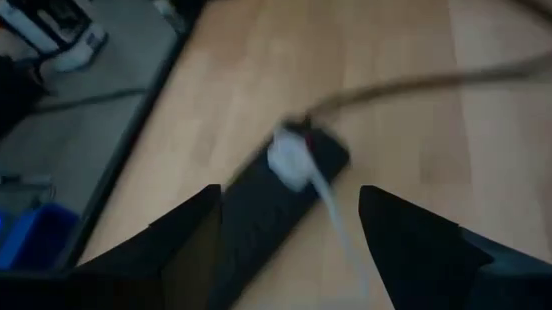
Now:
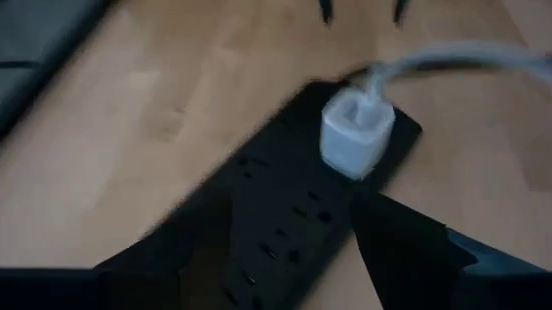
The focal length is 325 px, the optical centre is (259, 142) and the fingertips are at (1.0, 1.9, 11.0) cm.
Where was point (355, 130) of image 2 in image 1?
[285, 163]
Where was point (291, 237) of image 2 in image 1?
[261, 228]
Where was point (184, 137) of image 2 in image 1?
[214, 162]
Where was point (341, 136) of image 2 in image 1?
[279, 167]
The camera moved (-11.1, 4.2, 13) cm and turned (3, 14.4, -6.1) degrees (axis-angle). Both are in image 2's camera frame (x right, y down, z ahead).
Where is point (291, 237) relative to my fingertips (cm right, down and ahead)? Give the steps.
In image 1: (261, 228)
Lens distortion: small
Corrected for the turn = (261, 228) rotated by (-3, -14.4, 6.1) degrees = (166, 245)
Disparity in x = 166 - 291 = -125 px
Pixels from centre = 166 - 259 = -93 px
Depth = (focal length * move right - pixels from centre * move ahead) / disparity = (325 * (-11.1) - (-93) * 13) / (-125) = (-3607.5 - (-1209)) / (-125) = -2398.5 / (-125) = 19.2 cm
Right of the camera = (x - centre x) * depth / focal length = (291 - 259) * 19.2 / 325 = 1.9 cm
Down from the camera = (y - centre y) * depth / focal length = (237 - 142) * 19.2 / 325 = 5.6 cm
From the fingertips = (right, down, depth) - fingertips = (1.9, 5.6, 19.2) - (1.0, 1.9, 11.0) = (0.9, 3.7, 8.2) cm
Would the fingertips close on that exact spot? no
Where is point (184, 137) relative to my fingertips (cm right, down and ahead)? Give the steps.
In image 1: (214, 162)
Lens distortion: small
Corrected for the turn = (214, 162) rotated by (-3, -14.4, 6.1) degrees = (123, 171)
Disparity in x = 123 - 184 = -61 px
Pixels from centre = 123 - 259 = -136 px
Depth = (focal length * move right - pixels from centre * move ahead) / disparity = (325 * (-11.1) - (-136) * 13) / (-61) = (-3607.5 - (-1768)) / (-61) = -1839.5 / (-61) = 30.2 cm
Right of the camera = (x - centre x) * depth / focal length = (184 - 259) * 30.2 / 325 = -7.0 cm
Down from the camera = (y - centre y) * depth / focal length = (137 - 142) * 30.2 / 325 = -0.5 cm
From the fingertips = (right, down, depth) - fingertips = (-7.0, -0.5, 30.2) - (1.0, 1.9, 11.0) = (-8.0, -2.4, 19.2) cm
Would the fingertips close on that exact spot? no
